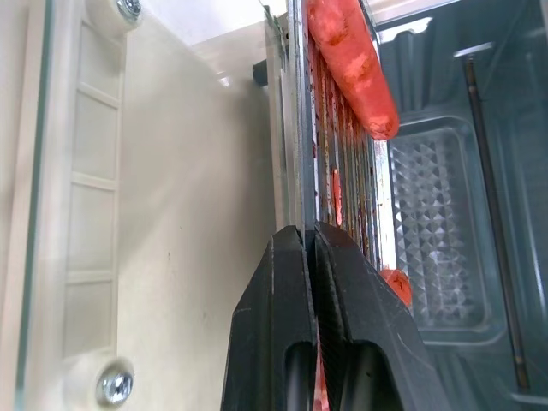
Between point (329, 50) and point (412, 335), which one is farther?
point (329, 50)

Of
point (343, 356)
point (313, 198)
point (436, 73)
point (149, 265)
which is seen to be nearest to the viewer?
point (343, 356)

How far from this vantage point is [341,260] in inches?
2.82

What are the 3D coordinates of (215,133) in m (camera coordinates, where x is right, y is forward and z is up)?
(-0.038, 0.237, 0.051)

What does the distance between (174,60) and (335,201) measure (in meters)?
0.143

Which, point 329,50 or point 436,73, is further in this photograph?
point 436,73

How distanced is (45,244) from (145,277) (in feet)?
0.189

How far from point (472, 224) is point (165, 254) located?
0.271m

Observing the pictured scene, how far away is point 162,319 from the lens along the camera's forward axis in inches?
6.45

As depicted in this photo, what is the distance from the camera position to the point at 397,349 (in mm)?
55

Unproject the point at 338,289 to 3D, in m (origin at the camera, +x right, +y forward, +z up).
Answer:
(0.013, 0.065, -0.016)

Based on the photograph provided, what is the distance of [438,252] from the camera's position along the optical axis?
318 millimetres

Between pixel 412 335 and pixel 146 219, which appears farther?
pixel 146 219

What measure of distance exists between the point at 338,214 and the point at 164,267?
9.2 cm

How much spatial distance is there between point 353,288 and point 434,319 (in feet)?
0.945

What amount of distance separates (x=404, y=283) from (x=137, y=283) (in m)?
0.161

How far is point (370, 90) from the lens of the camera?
14.4 cm

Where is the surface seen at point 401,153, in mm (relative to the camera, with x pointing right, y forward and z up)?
(130, 332, 51)

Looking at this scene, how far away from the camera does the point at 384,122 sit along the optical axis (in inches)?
6.63

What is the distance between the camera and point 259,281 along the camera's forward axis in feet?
0.232

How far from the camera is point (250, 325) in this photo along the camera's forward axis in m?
0.061

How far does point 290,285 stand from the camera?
0.222ft

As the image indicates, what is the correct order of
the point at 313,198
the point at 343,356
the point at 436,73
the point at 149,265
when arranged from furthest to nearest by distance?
the point at 436,73, the point at 149,265, the point at 313,198, the point at 343,356
